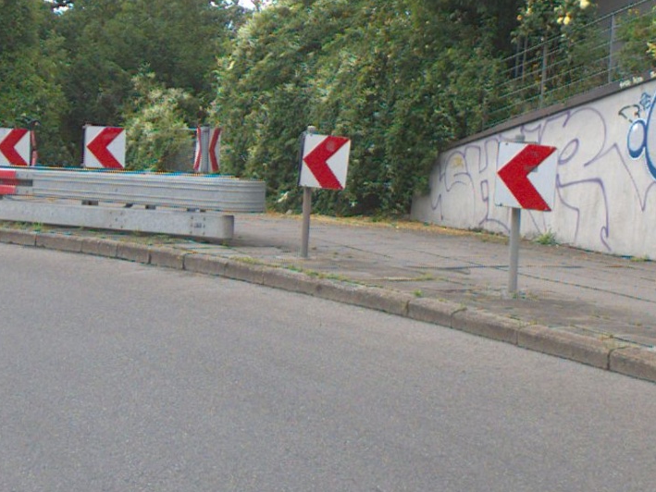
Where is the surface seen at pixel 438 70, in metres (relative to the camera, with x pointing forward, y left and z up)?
(20.38, -1.51, 2.28)

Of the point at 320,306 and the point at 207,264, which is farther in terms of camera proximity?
the point at 207,264

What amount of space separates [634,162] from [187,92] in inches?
819

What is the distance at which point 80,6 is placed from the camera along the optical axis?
4377 centimetres

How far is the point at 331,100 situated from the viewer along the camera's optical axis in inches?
843

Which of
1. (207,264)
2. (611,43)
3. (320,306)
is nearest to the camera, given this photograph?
(320,306)

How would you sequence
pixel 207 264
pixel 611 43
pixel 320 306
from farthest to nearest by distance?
1. pixel 611 43
2. pixel 207 264
3. pixel 320 306

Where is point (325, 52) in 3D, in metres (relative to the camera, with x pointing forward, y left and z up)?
(23.03, 0.05, 2.86)

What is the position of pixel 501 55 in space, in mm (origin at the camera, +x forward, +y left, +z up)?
(20573, -2397, 2513)

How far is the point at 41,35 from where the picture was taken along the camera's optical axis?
35.0 meters

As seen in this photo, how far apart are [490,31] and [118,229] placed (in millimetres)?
7836

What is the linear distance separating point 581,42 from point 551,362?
31.7 feet

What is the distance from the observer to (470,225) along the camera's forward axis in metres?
19.8

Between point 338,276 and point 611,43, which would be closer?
point 338,276

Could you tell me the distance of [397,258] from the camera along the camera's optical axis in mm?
15075

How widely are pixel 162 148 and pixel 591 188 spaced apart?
15700 mm

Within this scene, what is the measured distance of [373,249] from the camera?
53.2ft

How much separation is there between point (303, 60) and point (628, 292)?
1112cm

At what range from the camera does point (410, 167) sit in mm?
21030

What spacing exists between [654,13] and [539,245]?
281 centimetres

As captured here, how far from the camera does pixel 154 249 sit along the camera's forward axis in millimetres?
15727

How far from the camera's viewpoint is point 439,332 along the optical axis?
10.9 metres
